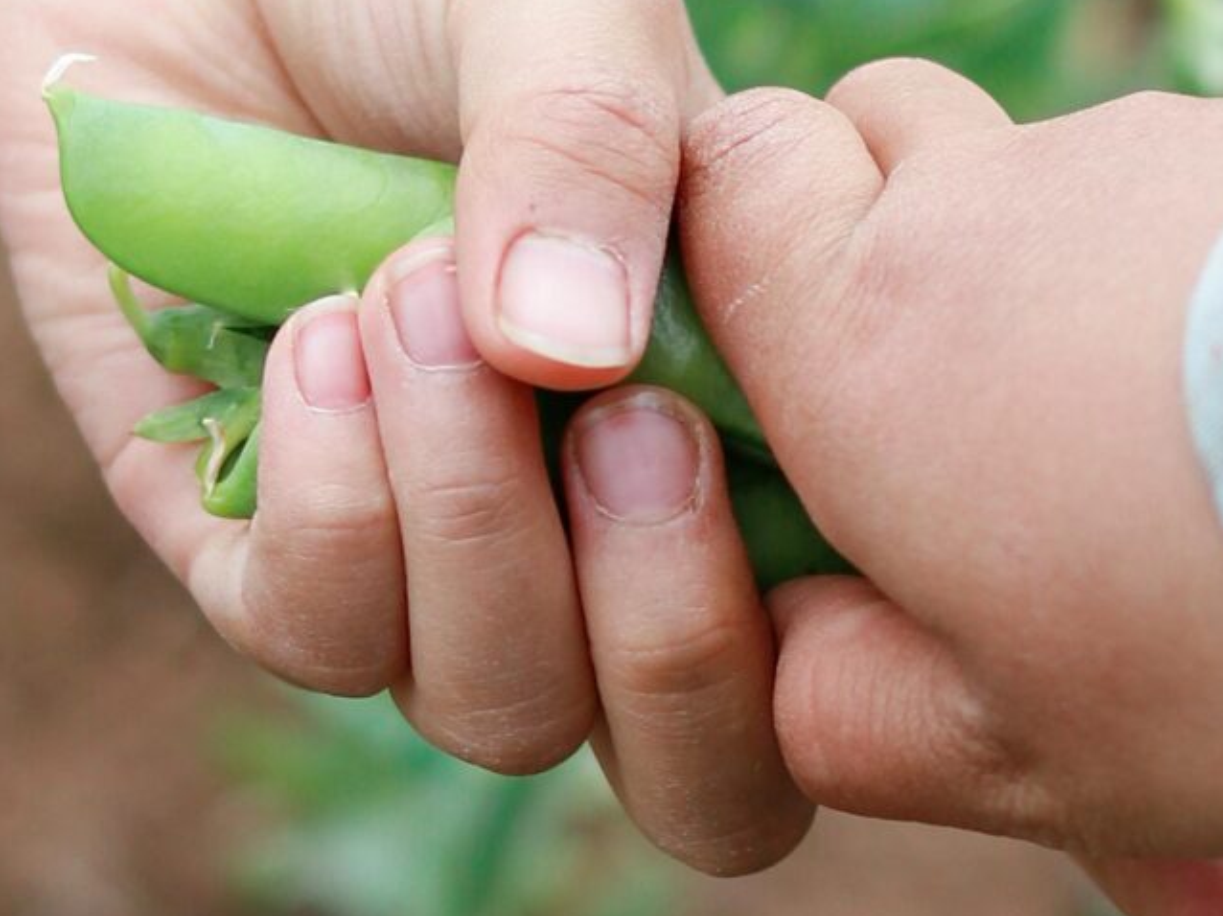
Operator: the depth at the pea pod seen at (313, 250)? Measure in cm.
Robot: About 54.8 centimetres
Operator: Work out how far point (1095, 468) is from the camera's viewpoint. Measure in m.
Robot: About 0.522 metres
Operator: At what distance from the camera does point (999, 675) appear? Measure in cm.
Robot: About 53.6 centimetres
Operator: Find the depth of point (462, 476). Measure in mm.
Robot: About 535 millimetres
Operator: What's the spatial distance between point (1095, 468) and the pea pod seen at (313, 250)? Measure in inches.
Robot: About 3.1 inches
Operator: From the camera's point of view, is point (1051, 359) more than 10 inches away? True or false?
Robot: True
